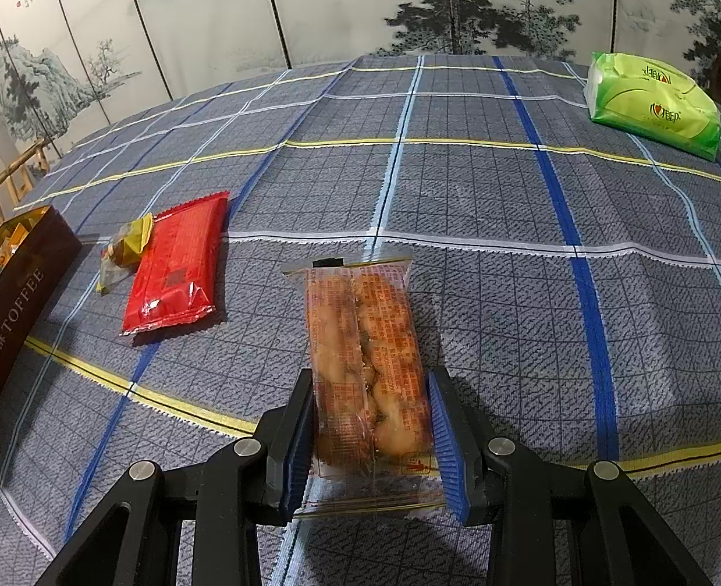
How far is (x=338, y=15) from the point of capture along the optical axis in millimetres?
766

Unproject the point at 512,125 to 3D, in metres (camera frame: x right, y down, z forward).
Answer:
(0.122, -0.135, 0.247)

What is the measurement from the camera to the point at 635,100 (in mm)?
200

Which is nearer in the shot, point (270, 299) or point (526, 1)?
point (270, 299)

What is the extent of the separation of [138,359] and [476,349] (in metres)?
0.164

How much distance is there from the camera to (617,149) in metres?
0.211

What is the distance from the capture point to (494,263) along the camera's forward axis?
160 millimetres

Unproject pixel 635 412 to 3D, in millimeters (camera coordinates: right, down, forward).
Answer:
(103, 46, 101)

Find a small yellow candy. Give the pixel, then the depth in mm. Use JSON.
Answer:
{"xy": [125, 249], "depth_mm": 198}

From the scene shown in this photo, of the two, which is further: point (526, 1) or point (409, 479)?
point (526, 1)

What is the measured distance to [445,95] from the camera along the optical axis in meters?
0.305

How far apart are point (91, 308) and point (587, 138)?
390 mm

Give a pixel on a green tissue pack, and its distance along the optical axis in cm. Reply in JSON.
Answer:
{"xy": [652, 105], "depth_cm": 19.2}

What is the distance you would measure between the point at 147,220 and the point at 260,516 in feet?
0.724

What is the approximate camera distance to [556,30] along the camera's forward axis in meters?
0.668

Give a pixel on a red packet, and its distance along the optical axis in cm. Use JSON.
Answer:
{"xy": [176, 265], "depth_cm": 18.1}

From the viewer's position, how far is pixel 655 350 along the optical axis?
11.3 centimetres

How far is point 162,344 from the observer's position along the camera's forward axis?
0.164 meters

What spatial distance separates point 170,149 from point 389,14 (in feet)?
2.479

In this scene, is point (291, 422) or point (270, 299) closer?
point (291, 422)
